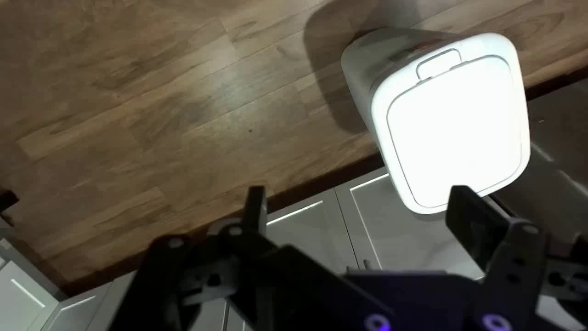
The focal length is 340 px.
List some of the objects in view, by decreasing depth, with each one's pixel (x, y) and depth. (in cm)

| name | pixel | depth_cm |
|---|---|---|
| gray cabinet | [75, 313] | 150.7 |
| gray cabinet | [26, 305] | 148.0 |
| gray cabinet | [104, 315] | 141.5 |
| gray cabinet | [315, 225] | 127.9 |
| gray cabinet | [384, 234] | 111.1 |
| gray cabinet | [551, 193] | 97.5 |
| white trash can | [441, 111] | 70.1 |

